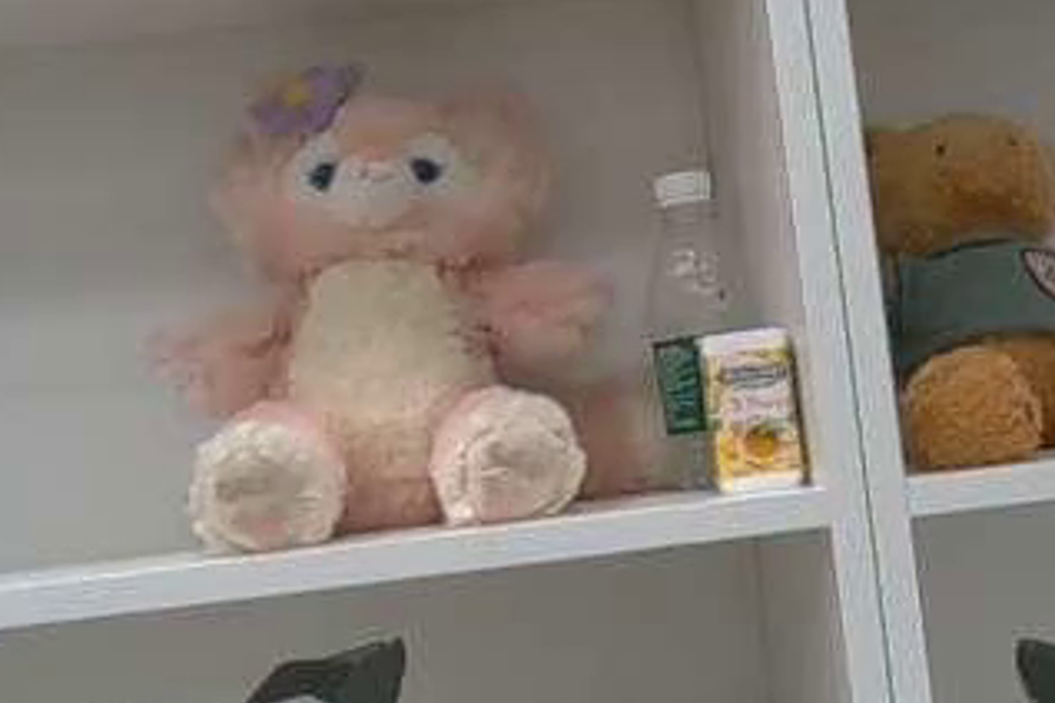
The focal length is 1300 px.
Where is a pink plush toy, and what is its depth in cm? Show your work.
Location: (383, 210)
Endpoints: (226, 316), (585, 273)
Size in the image = sqrt((585 - 226)^2 + (316 - 273)^2) = 362 px
True size ≈ 19.8 cm
Distance = focal length * true size / size in the image = 1300 * 19.8 / 362 = 71.1 cm
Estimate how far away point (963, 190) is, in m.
0.767
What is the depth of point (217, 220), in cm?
82.1
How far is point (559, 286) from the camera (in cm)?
72.1
